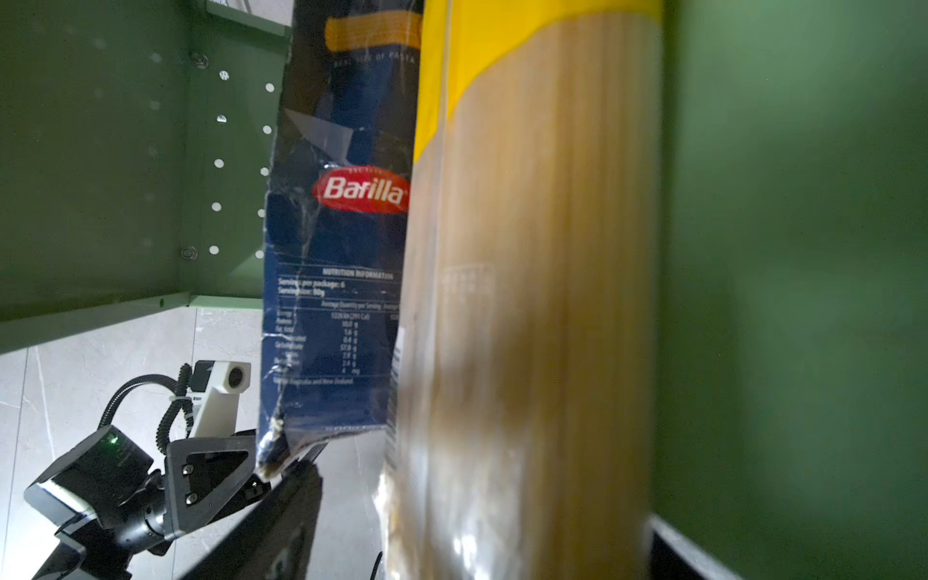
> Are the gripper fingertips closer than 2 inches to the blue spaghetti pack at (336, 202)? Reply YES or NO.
NO
